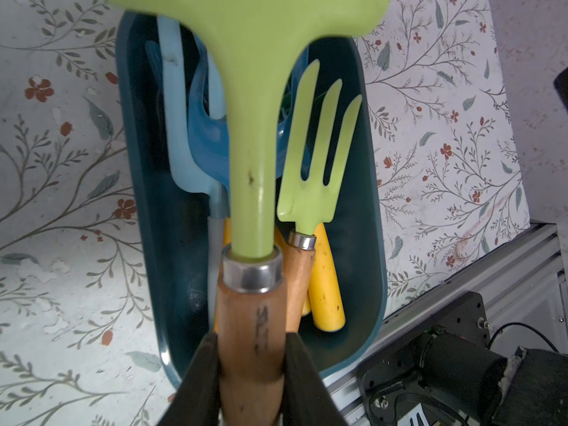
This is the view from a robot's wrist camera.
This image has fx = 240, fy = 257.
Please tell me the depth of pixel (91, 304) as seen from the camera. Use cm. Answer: 15.9 cm
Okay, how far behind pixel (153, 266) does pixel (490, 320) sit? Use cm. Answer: 24.4 cm
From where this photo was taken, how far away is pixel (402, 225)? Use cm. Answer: 29.5 cm
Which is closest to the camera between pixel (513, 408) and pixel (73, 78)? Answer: Pixel (73, 78)
